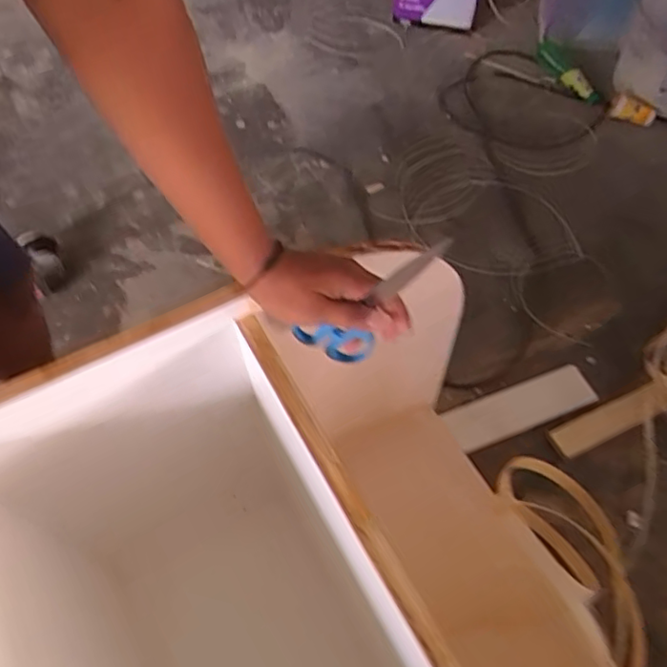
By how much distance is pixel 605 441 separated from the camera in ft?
3.602

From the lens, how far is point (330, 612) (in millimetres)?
962

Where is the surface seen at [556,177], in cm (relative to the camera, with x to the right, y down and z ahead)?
(56.1, -39.3, 153.5)

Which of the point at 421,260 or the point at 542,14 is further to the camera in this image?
the point at 542,14

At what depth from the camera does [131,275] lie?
127.5 centimetres

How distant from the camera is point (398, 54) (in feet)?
5.651

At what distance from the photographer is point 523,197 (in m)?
1.422

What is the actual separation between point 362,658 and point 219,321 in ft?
2.128

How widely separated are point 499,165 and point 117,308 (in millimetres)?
942

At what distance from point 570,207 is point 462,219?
0.310 metres

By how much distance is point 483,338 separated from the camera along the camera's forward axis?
124.4 cm

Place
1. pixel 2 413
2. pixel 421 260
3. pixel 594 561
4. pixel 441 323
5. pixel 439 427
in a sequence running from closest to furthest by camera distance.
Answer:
pixel 421 260 < pixel 2 413 < pixel 441 323 < pixel 594 561 < pixel 439 427

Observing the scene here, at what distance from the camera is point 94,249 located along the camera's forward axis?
131.4 cm

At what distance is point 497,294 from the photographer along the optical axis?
4.148ft

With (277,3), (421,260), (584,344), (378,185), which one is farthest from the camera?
(277,3)

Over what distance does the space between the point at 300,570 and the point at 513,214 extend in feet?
2.916

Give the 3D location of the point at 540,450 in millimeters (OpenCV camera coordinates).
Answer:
(361, 204, 1056)

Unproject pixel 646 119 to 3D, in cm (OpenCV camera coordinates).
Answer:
(79.7, -54.4, 155.9)

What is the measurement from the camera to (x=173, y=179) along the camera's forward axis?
441 mm

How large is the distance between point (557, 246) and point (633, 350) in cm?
26.9

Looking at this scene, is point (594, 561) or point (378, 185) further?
point (378, 185)

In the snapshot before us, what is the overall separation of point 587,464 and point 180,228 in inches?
36.72

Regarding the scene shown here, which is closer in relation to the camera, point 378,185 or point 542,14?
point 378,185
